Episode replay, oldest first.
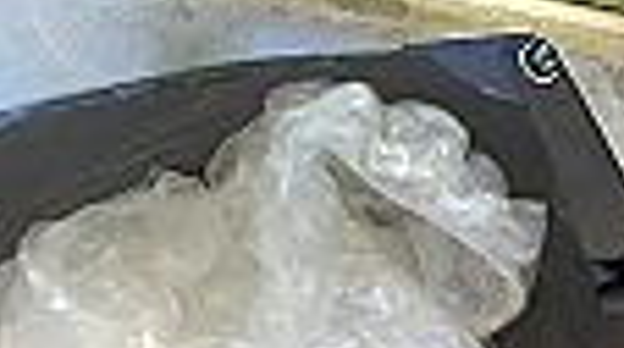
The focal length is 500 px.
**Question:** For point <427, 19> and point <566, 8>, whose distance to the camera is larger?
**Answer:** point <566, 8>

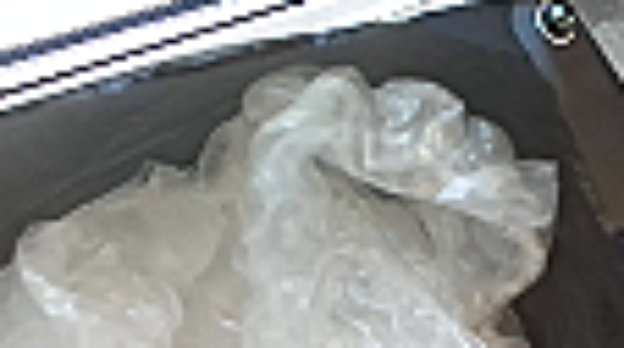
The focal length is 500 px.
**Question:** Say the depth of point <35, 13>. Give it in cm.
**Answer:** 75.6cm

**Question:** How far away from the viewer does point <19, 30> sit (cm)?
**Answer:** 74.4cm

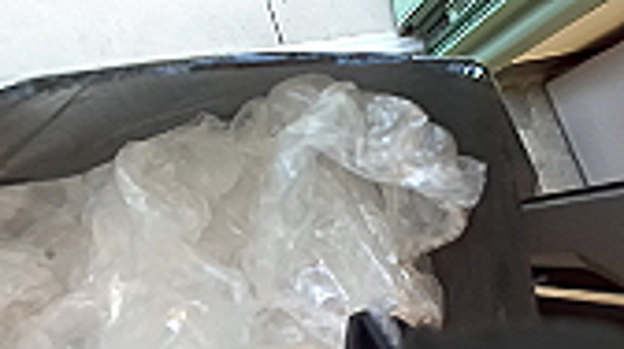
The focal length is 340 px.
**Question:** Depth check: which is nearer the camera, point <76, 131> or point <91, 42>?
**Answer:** point <76, 131>

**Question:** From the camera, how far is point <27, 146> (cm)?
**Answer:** 19.6cm

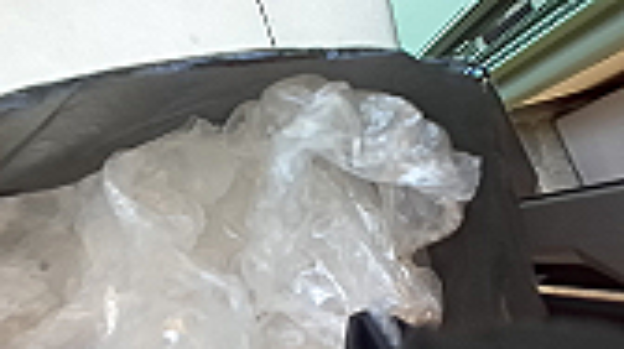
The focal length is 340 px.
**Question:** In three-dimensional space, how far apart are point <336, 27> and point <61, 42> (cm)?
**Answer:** 64.3cm

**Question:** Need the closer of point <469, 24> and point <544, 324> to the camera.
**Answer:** point <544, 324>

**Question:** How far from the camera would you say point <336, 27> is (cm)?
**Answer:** 91.0cm

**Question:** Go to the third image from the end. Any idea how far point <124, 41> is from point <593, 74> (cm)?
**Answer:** 63.0cm

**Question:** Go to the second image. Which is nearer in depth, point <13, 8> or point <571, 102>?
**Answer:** point <571, 102>

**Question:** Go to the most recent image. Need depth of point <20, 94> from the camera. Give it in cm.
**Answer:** 13.0cm

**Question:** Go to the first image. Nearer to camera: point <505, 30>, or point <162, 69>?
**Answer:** point <162, 69>

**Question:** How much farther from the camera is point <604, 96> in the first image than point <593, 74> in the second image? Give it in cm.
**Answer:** 47.1cm

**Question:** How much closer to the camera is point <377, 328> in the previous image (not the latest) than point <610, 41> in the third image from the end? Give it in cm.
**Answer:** 94.7cm

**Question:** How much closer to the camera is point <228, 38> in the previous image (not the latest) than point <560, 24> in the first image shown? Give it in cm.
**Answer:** 24.4cm

